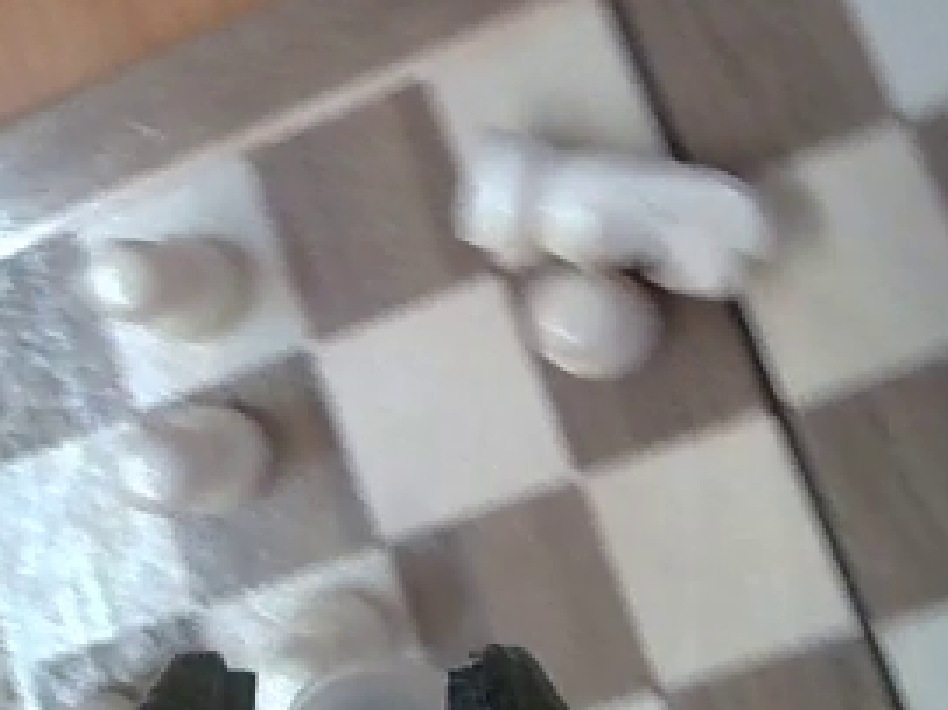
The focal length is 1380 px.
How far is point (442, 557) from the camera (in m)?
0.195
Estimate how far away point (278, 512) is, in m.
0.202
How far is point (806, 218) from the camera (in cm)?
18.6
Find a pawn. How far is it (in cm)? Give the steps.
Pixel: (176, 288)
Endpoints: (166, 239), (166, 334)
Size in pixels = 334 − 239 = 95 px
Physical size ≈ 1.3 cm
Distance = focal length × physical size ÷ size in pixels = 1380 × 1.3 ÷ 95 = 18.9 cm
